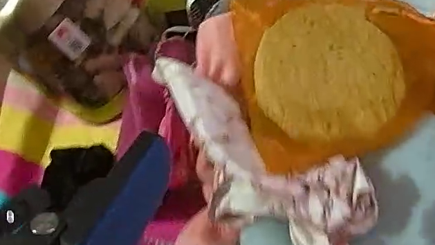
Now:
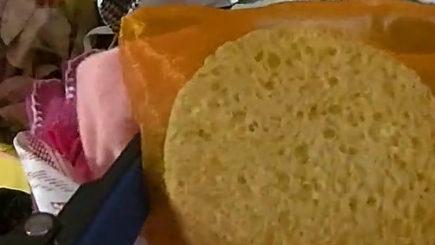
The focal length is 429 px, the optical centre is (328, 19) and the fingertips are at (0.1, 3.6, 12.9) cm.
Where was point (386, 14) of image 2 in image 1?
[372, 5]
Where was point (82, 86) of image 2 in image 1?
[203, 33]
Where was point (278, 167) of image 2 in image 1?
[313, 71]
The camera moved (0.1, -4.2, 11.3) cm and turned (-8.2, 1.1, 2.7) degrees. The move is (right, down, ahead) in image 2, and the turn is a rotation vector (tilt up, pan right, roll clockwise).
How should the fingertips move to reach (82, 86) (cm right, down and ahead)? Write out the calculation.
In image 1: (203, 33)
Lens distortion: too large to triangulate
Estimated depth: about 11.4 cm
Right of the camera: about -7.5 cm
Down from the camera: about 2.0 cm
Offset = (right, down, depth) - fingertips = (-7.5, 2.0, 11.4) - (0.1, 3.6, 12.9) = (-7.6, -1.6, -1.5) cm
If I closed now, would that point be between the fingertips? no
